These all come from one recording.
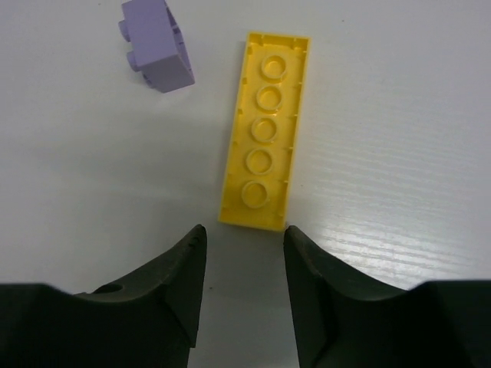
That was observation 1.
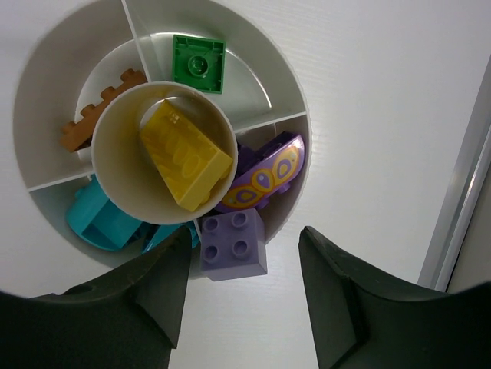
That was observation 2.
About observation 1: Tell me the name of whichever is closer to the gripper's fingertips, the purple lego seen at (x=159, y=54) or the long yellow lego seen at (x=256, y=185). long yellow lego
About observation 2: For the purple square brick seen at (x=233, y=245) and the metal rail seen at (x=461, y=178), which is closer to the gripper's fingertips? purple square brick
